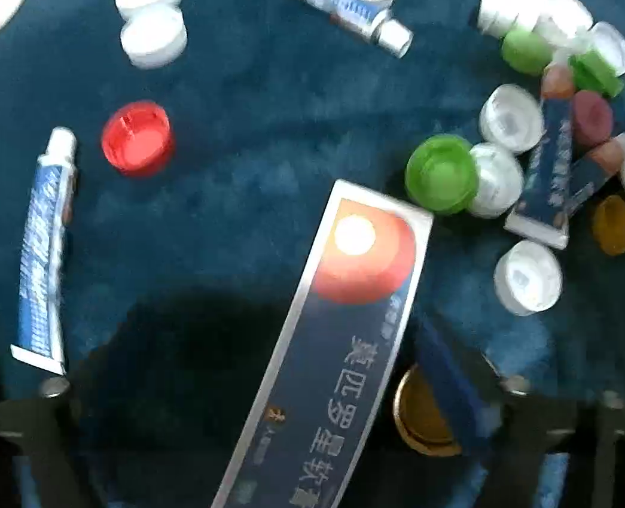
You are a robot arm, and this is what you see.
(1) the camera and the point at x=88, y=399 less than 0.1 m apart?
(A) Yes (B) No
Solution: (A)
(2) Are the camera and the point at x=504, y=258 separated by more than 0.2 m?
(A) No (B) Yes
Solution: (A)
(3) At what distance from the camera does the point at x=172, y=406 appear?
(A) 0.110 m (B) 0.066 m
Solution: (A)
(4) Please tell me the depth of the point at x=420, y=249 as seen from the camera.
(A) 0.129 m (B) 0.184 m
Solution: (A)
